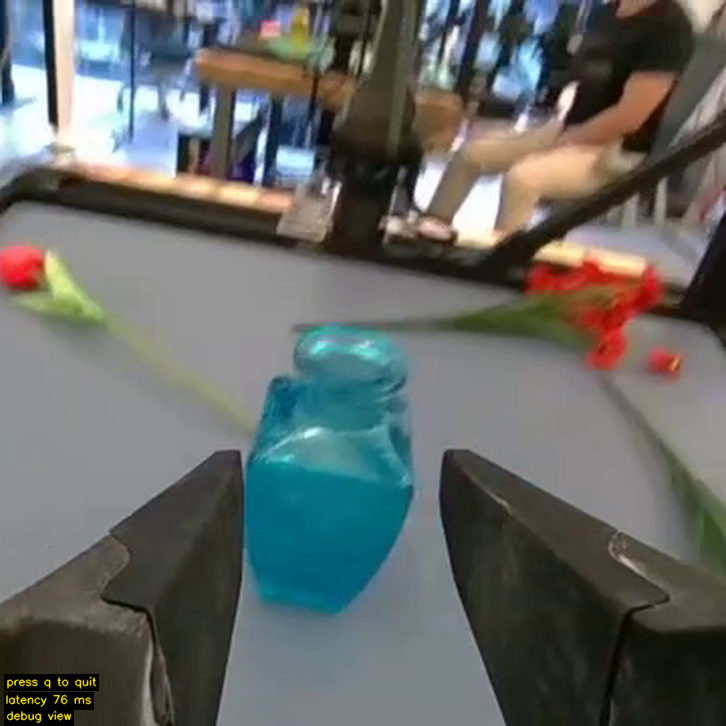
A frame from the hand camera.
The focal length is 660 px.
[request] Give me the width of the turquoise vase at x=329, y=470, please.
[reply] 2.5 inches
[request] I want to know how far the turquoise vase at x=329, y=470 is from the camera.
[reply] 10.0 inches
